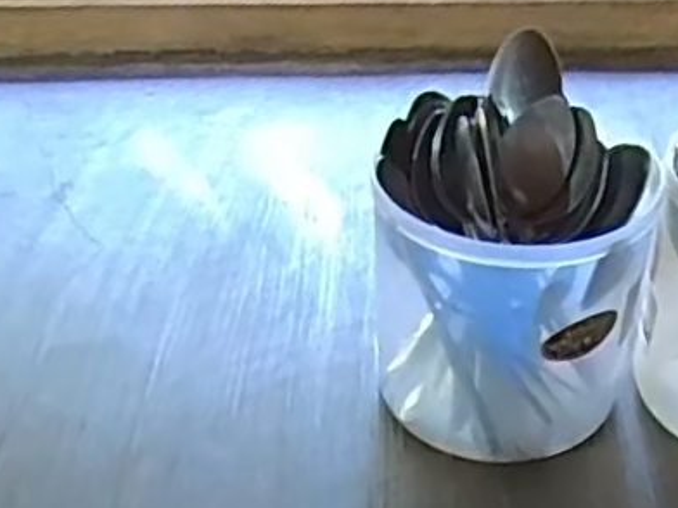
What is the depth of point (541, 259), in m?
0.453
